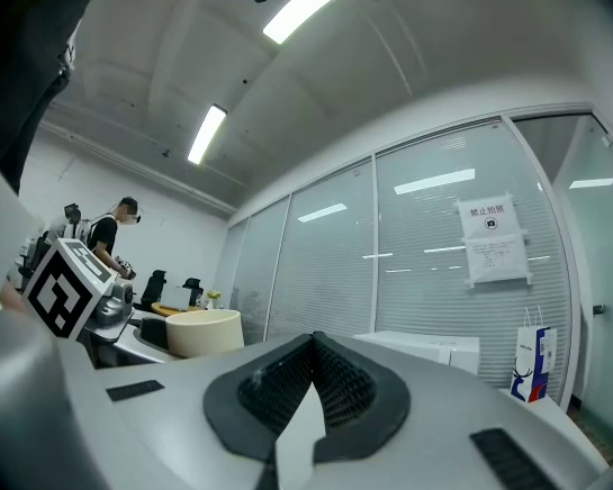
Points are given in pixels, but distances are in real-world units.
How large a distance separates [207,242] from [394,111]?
12.422ft

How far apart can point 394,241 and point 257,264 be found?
162.7cm

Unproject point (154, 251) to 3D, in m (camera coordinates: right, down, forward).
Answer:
(-2.883, 0.099, 2.632)

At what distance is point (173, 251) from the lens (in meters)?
2.87

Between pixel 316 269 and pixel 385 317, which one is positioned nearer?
pixel 385 317

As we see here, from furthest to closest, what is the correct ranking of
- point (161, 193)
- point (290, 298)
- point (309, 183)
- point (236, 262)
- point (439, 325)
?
point (161, 193)
point (236, 262)
point (309, 183)
point (290, 298)
point (439, 325)

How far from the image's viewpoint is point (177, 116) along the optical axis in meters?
2.23

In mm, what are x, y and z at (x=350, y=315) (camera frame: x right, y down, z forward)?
(277, 447, 1009)

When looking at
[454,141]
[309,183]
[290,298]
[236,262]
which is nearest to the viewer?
[454,141]

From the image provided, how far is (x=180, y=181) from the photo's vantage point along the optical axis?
116.44 inches

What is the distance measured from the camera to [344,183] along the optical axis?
57.44 inches

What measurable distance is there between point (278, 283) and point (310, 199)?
920mm

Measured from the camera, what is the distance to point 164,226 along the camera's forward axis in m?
2.83

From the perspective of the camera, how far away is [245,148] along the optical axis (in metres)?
2.89

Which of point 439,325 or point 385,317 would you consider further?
point 385,317

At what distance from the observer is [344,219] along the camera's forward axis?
1.32 meters

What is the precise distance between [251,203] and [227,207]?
751 mm

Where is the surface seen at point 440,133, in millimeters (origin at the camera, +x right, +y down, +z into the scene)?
(966, -829, 913)

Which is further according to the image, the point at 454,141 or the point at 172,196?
the point at 172,196

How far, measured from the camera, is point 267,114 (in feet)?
7.28

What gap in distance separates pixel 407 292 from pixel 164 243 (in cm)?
385.0

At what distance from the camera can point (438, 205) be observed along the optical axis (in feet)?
2.72

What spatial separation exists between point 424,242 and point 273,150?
115.54 inches
